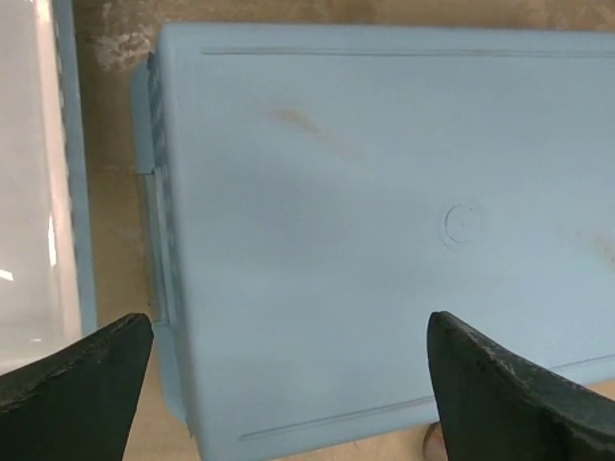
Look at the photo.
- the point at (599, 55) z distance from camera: 273 mm
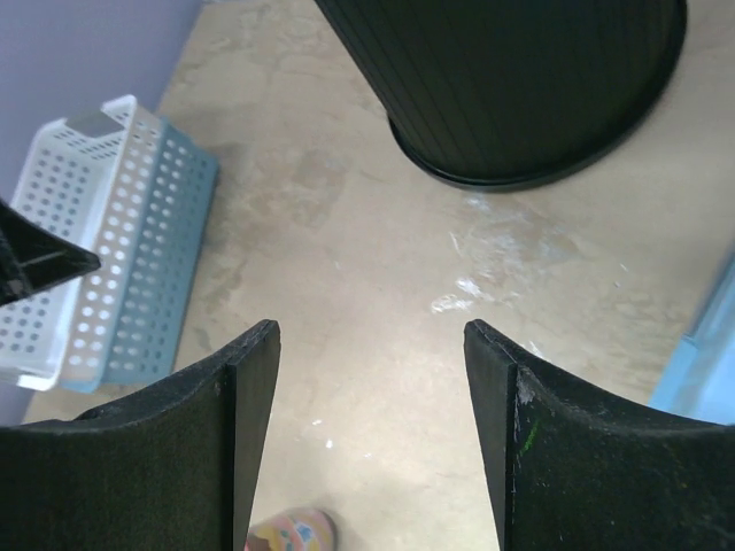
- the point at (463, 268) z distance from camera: 359 mm
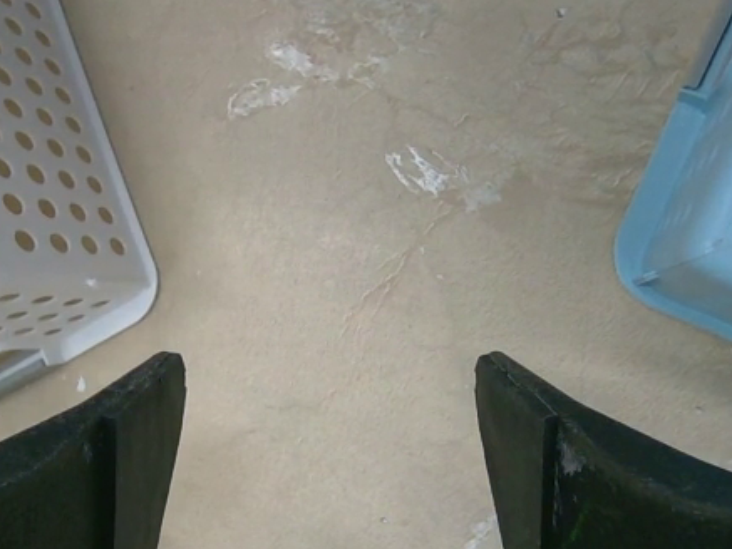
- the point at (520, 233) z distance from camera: 234 mm
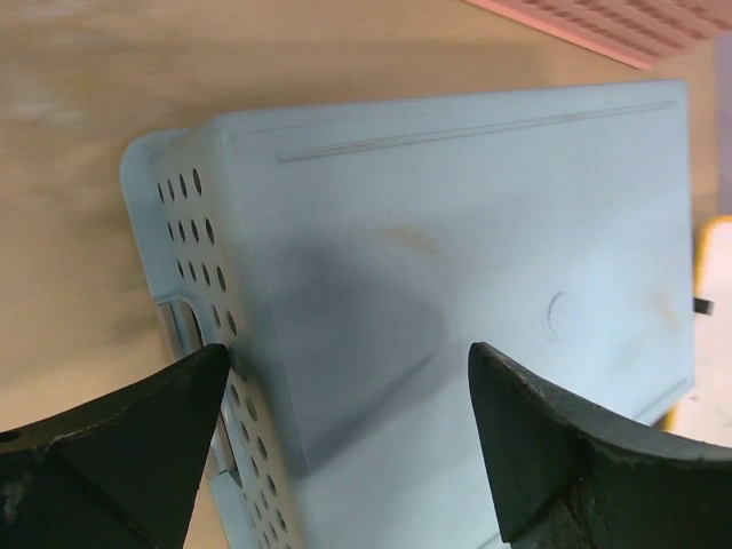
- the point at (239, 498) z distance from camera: 202 mm
